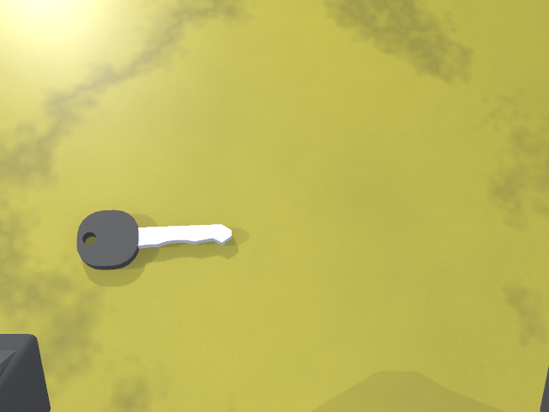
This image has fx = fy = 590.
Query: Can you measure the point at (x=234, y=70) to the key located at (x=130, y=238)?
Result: 7.3cm
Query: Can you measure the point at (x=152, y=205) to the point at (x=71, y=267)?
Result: 3.0cm
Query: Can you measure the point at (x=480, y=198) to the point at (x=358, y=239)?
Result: 4.6cm
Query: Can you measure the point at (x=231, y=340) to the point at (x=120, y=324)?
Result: 3.2cm
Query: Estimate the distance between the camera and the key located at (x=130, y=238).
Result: 18.0cm
